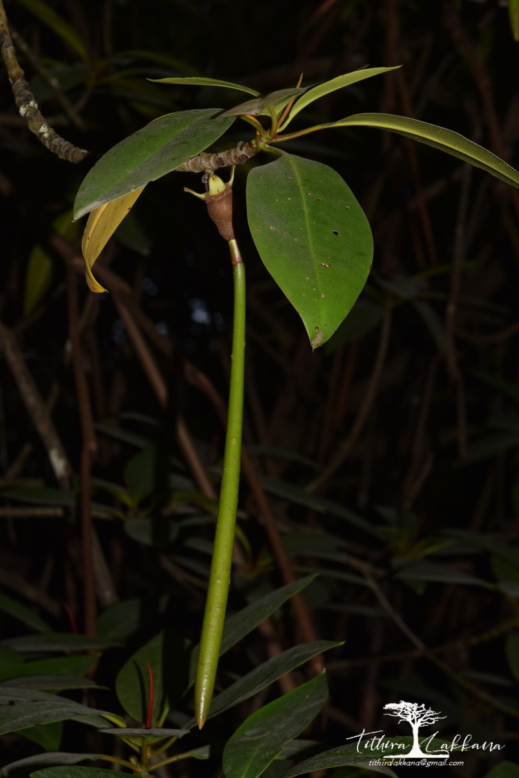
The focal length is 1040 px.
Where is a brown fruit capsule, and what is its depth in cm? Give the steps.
Position in the image: (221, 207)
Opposite edges: (214, 175), (227, 240)
Apparent size = sqrt((227 - 214)^2 + (240 - 175)^2) = 66 px
Real size: about 3.7 cm
Distance = focal length * real size / apparent size = 1040 * 3.7 / 66 = 58.3 cm
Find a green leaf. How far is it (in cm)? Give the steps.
Position in the image: (311, 240)
Opposite edges: (282, 157), (338, 323)
Apparent size = sqrt((338 - 282)^2 + (323 - 157)^2) = 175 px
Real size: about 8.9 cm
Distance = focal length * real size / apparent size = 1040 * 8.9 / 175 = 52.9 cm
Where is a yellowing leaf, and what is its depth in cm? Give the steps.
Position in the image: (104, 231)
Opposite edges: (86, 282), (140, 187)
Apparent size = sqrt((140 - 86)^2 + (282 - 187)^2) = 109 px
Real size: about 6.0 cm
Distance = focal length * real size / apparent size = 1040 * 6.0 / 109 = 57.2 cm
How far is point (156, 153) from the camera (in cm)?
52.1
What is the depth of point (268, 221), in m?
0.52
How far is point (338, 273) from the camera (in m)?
0.52
